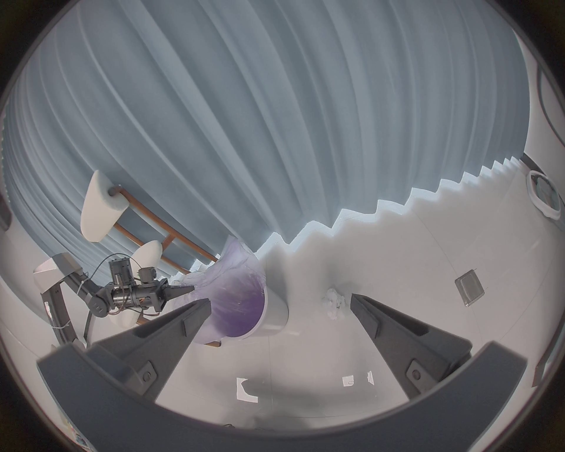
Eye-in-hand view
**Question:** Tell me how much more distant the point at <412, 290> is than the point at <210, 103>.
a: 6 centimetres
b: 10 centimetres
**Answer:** b

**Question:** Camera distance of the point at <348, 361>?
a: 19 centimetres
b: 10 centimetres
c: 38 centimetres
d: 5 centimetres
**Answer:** c

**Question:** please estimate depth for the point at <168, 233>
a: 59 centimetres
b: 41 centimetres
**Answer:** a

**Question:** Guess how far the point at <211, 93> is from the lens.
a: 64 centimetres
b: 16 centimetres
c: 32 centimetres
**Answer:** c

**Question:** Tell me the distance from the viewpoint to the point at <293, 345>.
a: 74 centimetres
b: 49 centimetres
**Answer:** b

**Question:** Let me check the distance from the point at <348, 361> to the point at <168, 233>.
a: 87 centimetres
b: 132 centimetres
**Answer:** a

